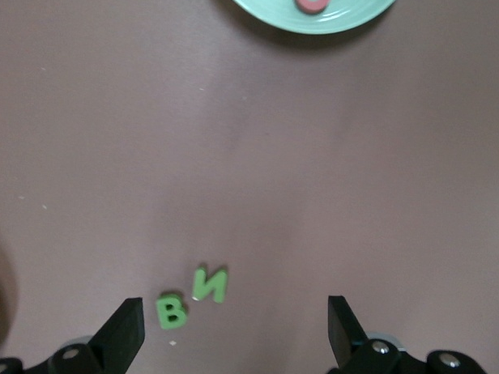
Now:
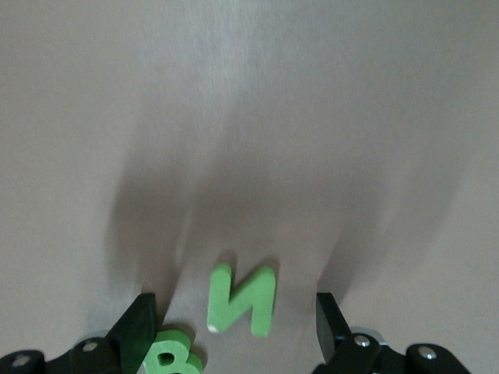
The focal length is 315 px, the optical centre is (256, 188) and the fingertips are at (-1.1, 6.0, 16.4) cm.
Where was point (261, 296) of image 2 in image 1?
[219, 283]
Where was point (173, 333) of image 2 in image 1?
[173, 295]
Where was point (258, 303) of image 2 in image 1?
[218, 287]
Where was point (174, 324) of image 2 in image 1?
[173, 290]
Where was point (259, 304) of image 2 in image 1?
[218, 287]
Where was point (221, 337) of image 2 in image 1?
[199, 301]
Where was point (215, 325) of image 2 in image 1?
[196, 297]
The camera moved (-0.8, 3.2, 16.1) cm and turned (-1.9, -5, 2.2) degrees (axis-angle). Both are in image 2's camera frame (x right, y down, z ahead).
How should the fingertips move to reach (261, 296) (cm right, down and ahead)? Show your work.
In image 1: (219, 283)
Lens distortion: small
Without the rotation = (219, 283) rotated by (1.9, 5, -2.2) degrees = (250, 272)
Disparity in y = 272 - 296 = -24 px
Pixels from centre = 272 - 188 = 84 px
Depth = (focal length × move down - pixels from centre × move ahead) / disparity = (315 × 3.2 - 84 × 16.1) / (-24) = (1008 - 1352.4) / (-24) = -344.4 / (-24) = 14.3 cm
Right of the camera = (x - centre x) × depth / focal length = (261 - 256) × 14.3 / 315 = 0.2 cm
Down from the camera = (y - centre y) × depth / focal length = (296 - 188) × 14.3 / 315 = 4.9 cm
Offset = (right, down, depth) - fingertips = (0.2, 4.9, 14.3) - (-1.1, 6.0, 16.4) = (1.3, -1.1, -2.1) cm
Between the fingers? maybe
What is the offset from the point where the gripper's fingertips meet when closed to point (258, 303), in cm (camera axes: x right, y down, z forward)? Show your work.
In image 1: (218, 287)
Lens distortion: small
Without the rotation = (218, 287) rotated by (1.9, 5, -2.2) degrees = (249, 276)
Disparity in y = 276 - 303 = -27 px
Pixels from centre = 276 - 188 = 88 px
Depth = (focal length × move down - pixels from centre × move ahead) / disparity = (315 × 3.2 - 88 × 16.1) / (-27) = (1008 - 1416.8) / (-27) = -408.8 / (-27) = 15.1 cm
Right of the camera = (x - centre x) × depth / focal length = (258 - 256) × 15.1 / 315 = 0.1 cm
Down from the camera = (y - centre y) × depth / focal length = (303 - 188) × 15.1 / 315 = 5.5 cm
Offset = (right, down, depth) - fingertips = (0.1, 5.5, 15.1) - (-1.1, 6.0, 16.4) = (1.2, -0.5, -1.3) cm
Between the fingers? yes
